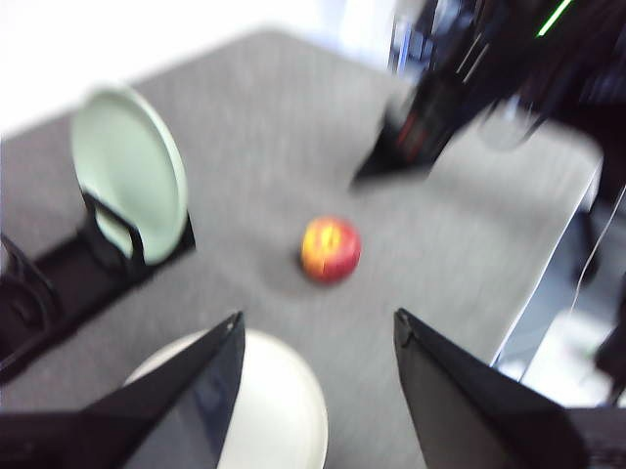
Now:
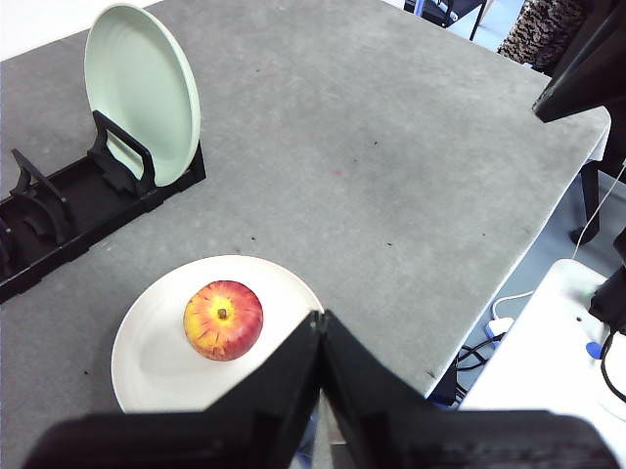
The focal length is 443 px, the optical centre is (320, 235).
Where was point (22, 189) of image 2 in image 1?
[11, 273]
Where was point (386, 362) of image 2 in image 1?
[388, 441]
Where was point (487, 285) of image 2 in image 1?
[487, 349]
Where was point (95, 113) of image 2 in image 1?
[83, 193]
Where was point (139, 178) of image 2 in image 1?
[128, 257]
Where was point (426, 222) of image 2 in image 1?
[421, 283]
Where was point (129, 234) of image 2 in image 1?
[118, 313]
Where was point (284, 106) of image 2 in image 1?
[273, 170]
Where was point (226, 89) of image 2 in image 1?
[216, 157]
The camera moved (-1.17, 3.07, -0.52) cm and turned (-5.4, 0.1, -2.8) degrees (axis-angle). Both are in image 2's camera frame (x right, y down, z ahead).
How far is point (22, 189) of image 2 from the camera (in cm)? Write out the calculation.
In image 1: (11, 273)
Lens distortion: small
Corrected for the turn = (11, 273) rotated by (5.4, -0.1, 2.8) degrees = (10, 216)
Shift in y = 216 - 189 = 27 px
Pixels from centre = 216 - 235 = -19 px
Depth = (focal length * move down - pixels from centre * move ahead) / shift = (443 * 3.07 - (-19) * (-0.52)) / 27 = (1360.01 - 9.88) / 27 = 1350.13 / 27 = 50.0 cm
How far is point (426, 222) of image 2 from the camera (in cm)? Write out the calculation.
In image 1: (421, 283)
Lens distortion: small
Corrected for the turn = (421, 283) rotated by (5.4, -0.1, 2.8) degrees = (418, 246)
Shift in y = 246 - 222 = 24 px
Pixels from centre = 246 - 235 = 11 px
Depth = (focal length * move down - pixels from centre * move ahead) / shift = (443 * 3.07 - 11 * (-0.52)) / 24 = (1360.01 - (-5.72)) / 24 = 1365.73 / 24 = 56.9 cm
